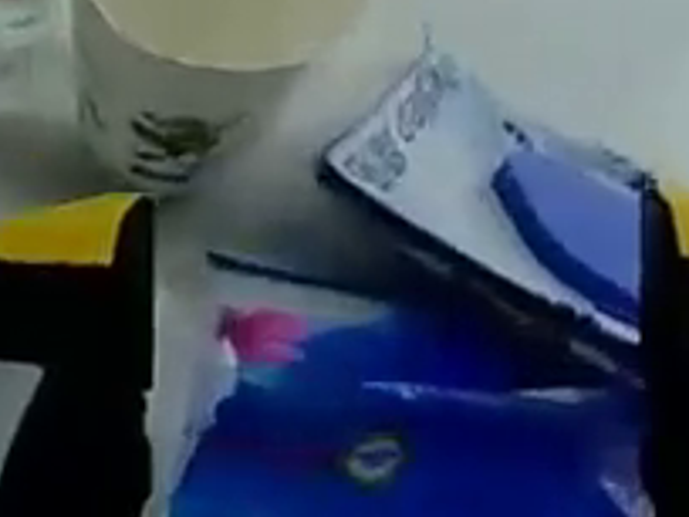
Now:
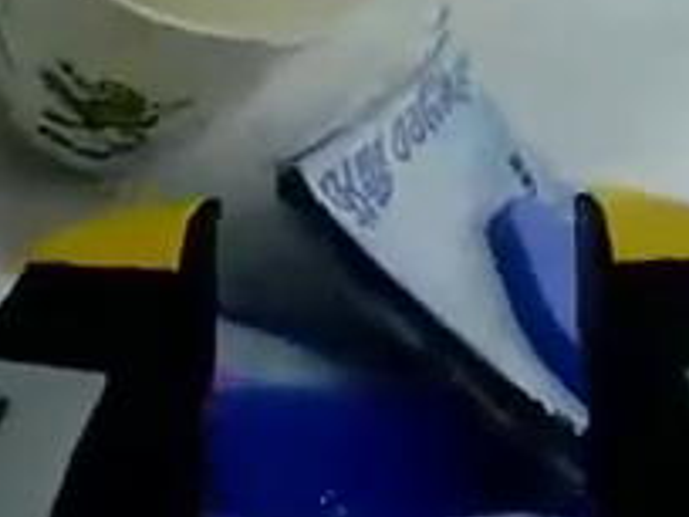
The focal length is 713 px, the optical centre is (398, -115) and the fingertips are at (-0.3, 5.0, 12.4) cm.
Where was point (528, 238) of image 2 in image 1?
[528, 184]
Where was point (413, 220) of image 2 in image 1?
[427, 182]
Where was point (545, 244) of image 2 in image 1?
[544, 188]
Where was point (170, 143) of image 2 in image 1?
[233, 155]
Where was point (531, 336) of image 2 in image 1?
[540, 255]
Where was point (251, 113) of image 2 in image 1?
[287, 122]
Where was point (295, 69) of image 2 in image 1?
[311, 82]
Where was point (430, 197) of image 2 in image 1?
[439, 163]
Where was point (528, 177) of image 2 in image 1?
[523, 137]
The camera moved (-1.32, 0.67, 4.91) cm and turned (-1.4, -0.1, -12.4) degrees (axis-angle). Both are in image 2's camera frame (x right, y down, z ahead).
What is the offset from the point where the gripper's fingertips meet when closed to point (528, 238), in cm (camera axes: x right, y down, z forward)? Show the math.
In image 1: (528, 184)
Lens distortion: too large to triangulate
Depth by eye ≈ 16.6 cm
Right of the camera ≈ 3.4 cm
Down from the camera ≈ 9.1 cm
Offset = (right, down, depth) - fingertips = (3.4, 9.1, 16.6) - (-0.3, 5.0, 12.4) = (3.7, 4.1, 4.2) cm
Between the fingers? no
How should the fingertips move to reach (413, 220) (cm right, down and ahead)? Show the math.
In image 1: (427, 182)
Lens distortion: large, but it mostly cancels out here
Corrected for the turn = (427, 182) rotated by (1.4, 0.1, 12.4) degrees = (366, 161)
Shift in y = 161 - 220 = -59 px
Pixels from centre = 161 - (-115) = 276 px
Depth = (focal length · move down - pixels from centre · move ahead) / shift = (713 · 0.67 - 276 · 4.91) / (-59) = (477.71 - 1355.16) / (-59) = -877.45 / (-59) = 14.9 cm
Right of the camera ≈ 0.3 cm
Down from the camera ≈ 7.6 cm
Offset = (right, down, depth) - fingertips = (0.3, 7.6, 14.9) - (-0.3, 5.0, 12.4) = (0.6, 2.6, 2.5) cm
Between the fingers? no
